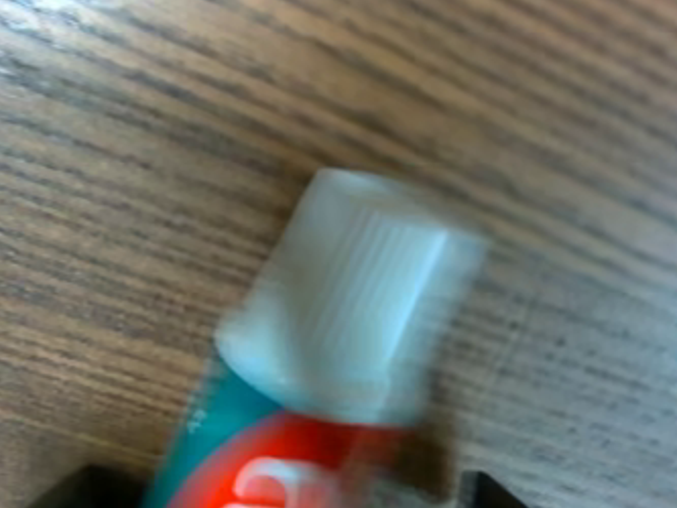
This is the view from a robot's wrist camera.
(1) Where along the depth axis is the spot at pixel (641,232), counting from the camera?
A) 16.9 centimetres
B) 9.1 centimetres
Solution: B)
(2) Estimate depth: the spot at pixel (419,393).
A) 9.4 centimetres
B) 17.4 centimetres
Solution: A)
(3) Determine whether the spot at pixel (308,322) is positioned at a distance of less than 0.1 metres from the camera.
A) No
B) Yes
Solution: B)
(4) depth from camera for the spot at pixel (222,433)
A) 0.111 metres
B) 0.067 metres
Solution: B)
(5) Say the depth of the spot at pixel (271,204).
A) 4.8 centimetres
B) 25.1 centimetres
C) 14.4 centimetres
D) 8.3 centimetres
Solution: D)
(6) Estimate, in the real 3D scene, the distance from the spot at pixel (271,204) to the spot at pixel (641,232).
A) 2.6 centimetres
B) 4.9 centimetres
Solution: B)
